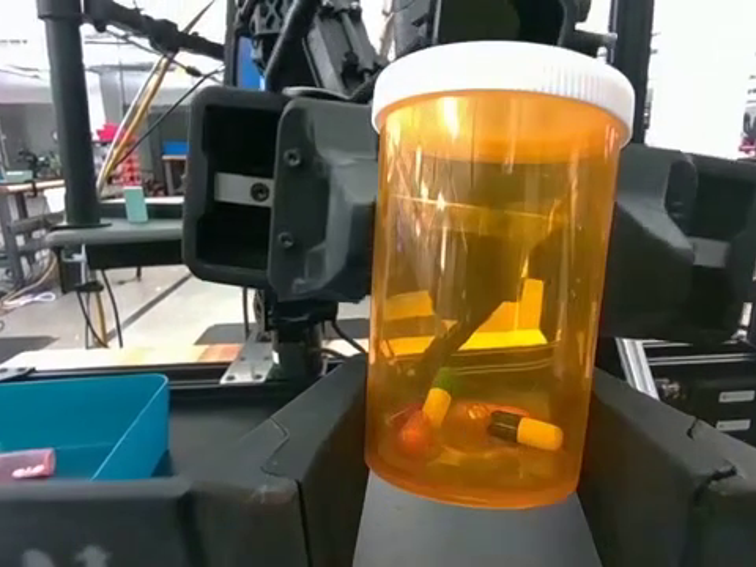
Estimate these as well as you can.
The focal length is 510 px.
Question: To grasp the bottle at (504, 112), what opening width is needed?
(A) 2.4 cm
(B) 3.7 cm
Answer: B

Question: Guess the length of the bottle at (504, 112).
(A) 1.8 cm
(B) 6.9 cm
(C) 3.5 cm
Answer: B

